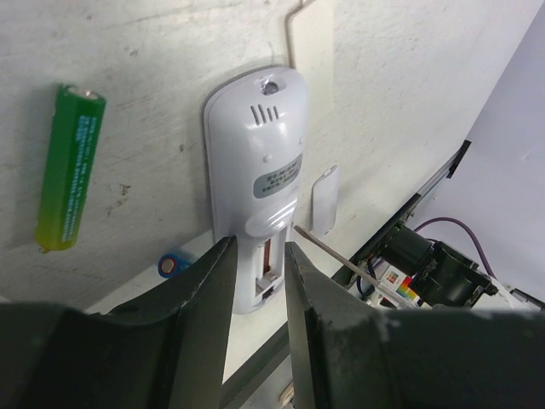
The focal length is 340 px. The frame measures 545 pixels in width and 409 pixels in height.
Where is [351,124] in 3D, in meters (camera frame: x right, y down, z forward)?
(0.051, -0.052, 0.210)

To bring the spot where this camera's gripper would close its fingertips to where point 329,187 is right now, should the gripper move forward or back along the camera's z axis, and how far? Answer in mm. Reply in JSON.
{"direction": "forward", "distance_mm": 89}

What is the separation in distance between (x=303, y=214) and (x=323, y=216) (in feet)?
0.082

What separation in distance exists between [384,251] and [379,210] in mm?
127

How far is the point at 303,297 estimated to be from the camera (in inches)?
3.27

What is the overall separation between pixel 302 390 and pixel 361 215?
298 millimetres

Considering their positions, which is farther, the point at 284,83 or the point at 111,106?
the point at 284,83

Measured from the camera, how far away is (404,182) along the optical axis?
17.01 inches

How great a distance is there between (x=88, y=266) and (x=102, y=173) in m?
0.036

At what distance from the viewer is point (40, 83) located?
2.91 inches

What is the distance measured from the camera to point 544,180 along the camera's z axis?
60.2 cm

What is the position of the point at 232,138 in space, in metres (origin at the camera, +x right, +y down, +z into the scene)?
(-0.013, -0.024, 0.114)

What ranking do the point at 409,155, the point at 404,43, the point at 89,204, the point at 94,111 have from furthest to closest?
the point at 409,155
the point at 404,43
the point at 89,204
the point at 94,111

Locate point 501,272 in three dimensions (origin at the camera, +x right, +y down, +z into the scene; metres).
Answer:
(0.514, 0.142, 0.739)

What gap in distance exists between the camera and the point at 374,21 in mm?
164

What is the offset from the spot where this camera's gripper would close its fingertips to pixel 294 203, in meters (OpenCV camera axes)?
(0.016, -0.020, 0.012)

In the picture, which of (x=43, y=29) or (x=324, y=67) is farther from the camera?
(x=324, y=67)

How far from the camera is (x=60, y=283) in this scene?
0.108m

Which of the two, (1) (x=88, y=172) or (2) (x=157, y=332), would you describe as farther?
(1) (x=88, y=172)

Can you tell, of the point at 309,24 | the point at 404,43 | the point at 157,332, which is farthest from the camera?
the point at 404,43

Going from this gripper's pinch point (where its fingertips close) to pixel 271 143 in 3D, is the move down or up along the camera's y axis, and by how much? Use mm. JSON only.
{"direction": "up", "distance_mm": 40}

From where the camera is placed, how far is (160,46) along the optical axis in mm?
90

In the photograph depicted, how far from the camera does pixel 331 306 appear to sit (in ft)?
0.253

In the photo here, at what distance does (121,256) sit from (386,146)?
9.34 inches

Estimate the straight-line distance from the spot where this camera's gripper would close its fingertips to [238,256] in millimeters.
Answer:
17

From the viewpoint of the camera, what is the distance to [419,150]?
1.288 feet
